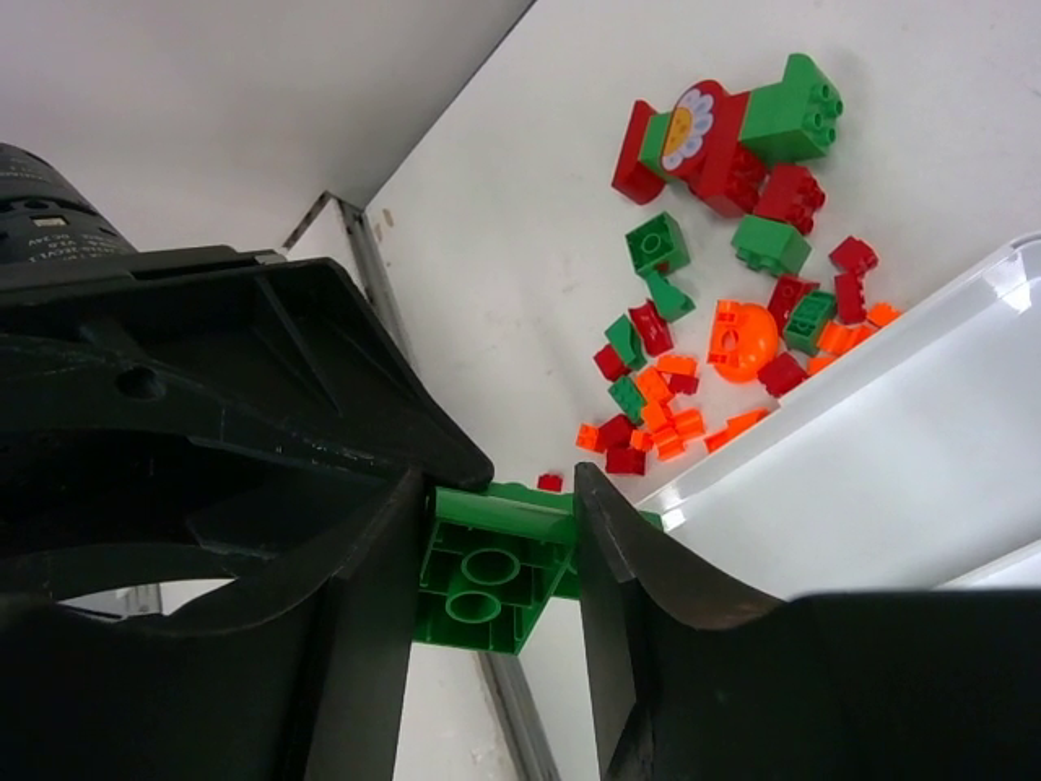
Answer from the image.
With the gripper opened to 3 inches, will the small green square brick at column 656, row 243 fit between the fingers? Format: JSON
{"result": true}

The green lego at column 792, row 113 and the small green square brick at column 656, row 243: which one is nearer to the camera? Format: JSON
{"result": "green lego"}

Work out how far the green lego at column 792, row 113 is from the small green square brick at column 656, row 243. Report lengths in inches. Format: JSON
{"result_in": 4.4}

